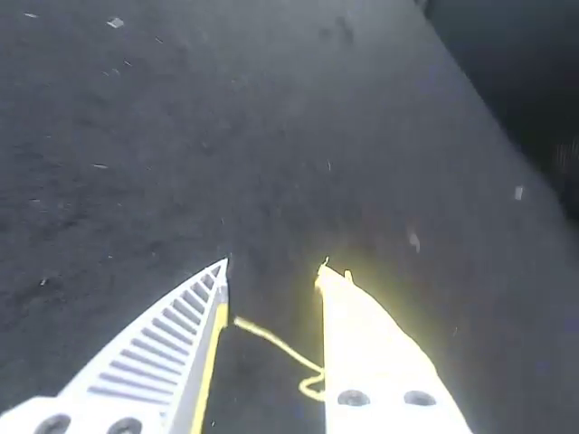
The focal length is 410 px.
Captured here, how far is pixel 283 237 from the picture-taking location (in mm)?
219

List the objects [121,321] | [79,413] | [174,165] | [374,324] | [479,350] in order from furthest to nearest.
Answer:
1. [479,350]
2. [174,165]
3. [121,321]
4. [374,324]
5. [79,413]

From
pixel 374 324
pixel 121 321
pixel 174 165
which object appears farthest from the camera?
pixel 174 165

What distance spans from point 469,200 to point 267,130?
16.8 cm

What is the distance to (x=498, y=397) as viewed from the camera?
9.19 inches

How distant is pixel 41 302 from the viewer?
15.7 centimetres

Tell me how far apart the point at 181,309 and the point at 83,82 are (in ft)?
0.50

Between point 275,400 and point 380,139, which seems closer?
point 275,400

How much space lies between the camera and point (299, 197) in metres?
0.24

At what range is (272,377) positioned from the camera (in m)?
0.18

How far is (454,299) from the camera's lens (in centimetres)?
25.5

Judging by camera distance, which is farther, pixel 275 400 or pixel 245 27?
pixel 245 27

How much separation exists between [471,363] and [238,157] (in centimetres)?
17.7

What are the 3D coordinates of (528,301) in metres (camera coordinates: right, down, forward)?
(0.173, 0.062, 0.286)

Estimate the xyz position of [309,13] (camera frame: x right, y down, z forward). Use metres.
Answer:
(0.025, -0.158, 0.329)

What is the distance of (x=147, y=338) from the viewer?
0.308 ft

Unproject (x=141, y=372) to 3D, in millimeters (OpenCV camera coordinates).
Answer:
(-28, 33, 85)

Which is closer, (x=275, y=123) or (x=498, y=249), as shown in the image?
(x=275, y=123)

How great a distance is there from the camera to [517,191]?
1.140 feet

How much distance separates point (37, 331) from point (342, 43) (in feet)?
0.95

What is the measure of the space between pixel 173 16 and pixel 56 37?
7.4cm

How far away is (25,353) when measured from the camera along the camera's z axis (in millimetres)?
148

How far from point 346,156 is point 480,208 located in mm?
120
